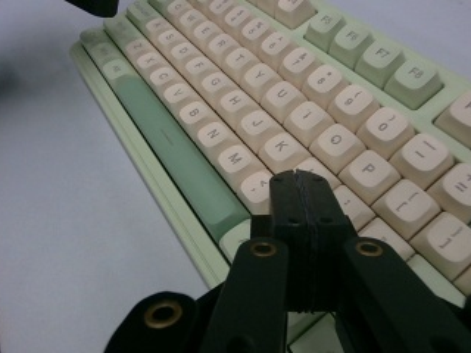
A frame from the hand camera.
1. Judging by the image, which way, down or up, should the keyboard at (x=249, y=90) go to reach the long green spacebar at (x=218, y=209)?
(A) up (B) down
(B) down
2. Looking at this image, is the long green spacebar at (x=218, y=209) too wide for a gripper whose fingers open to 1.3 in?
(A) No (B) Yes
(A) No
